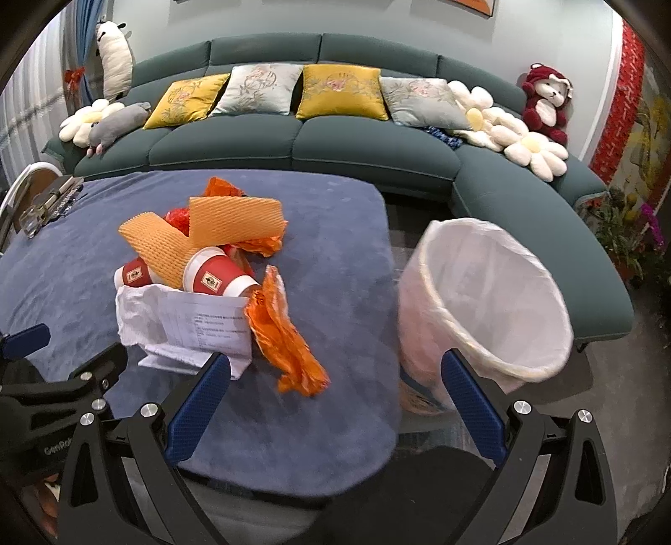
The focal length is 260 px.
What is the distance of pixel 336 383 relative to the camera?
10.56 inches

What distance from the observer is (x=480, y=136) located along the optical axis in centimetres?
111.3

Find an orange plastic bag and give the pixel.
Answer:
[285,335]

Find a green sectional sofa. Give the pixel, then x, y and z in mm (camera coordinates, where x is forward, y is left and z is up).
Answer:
(377, 146), at (919, -158, 532)

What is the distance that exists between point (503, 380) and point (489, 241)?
22.5 centimetres

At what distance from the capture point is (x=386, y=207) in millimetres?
1292

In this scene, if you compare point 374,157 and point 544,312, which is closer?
point 544,312

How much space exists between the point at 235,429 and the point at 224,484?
65mm

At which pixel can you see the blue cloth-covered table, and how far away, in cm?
[335, 234], 43.0 cm

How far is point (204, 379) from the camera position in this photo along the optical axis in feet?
0.289

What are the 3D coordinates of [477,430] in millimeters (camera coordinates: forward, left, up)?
(74, -52, -55)

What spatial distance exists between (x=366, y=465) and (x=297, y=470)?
0.069 m

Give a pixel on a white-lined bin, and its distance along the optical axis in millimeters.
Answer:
[490, 293], 395 millimeters

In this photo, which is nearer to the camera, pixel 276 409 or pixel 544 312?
pixel 276 409

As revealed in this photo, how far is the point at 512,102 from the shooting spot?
3.675ft

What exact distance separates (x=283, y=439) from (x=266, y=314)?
128 mm

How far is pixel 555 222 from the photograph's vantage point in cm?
69.2

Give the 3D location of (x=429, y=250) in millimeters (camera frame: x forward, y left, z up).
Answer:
(314, -116, 40)

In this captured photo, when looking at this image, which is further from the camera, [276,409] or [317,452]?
[276,409]

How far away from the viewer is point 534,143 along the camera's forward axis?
102.6 centimetres

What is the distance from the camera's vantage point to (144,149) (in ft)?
2.839
